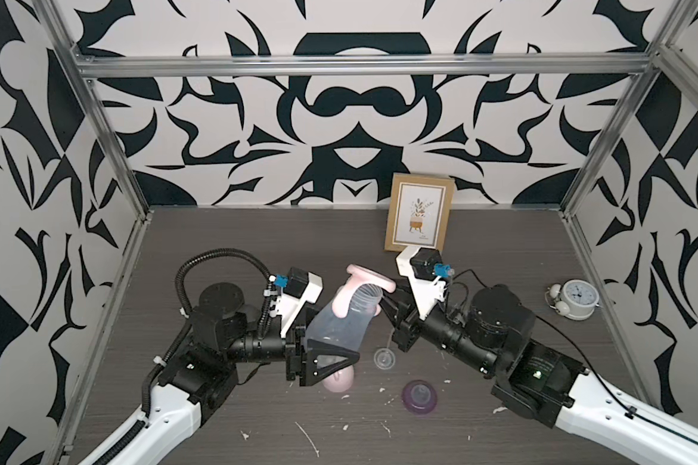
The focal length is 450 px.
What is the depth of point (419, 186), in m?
1.06
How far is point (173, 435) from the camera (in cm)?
52.0
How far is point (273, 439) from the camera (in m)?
0.85
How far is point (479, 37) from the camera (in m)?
0.92
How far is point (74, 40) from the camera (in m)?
0.92
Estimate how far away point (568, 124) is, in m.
1.08
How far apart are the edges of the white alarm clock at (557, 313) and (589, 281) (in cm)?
10.8
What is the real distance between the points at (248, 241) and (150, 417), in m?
0.72
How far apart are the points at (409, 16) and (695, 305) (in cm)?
77.4
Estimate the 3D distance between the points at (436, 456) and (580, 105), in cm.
83.3
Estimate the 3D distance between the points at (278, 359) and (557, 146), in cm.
90.9
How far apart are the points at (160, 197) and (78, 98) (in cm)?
32.6
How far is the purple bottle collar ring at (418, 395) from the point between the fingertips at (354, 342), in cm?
29.3
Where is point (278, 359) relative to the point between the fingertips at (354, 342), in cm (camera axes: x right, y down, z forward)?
-10.8, 1.8, -3.0
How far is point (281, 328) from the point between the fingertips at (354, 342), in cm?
11.4
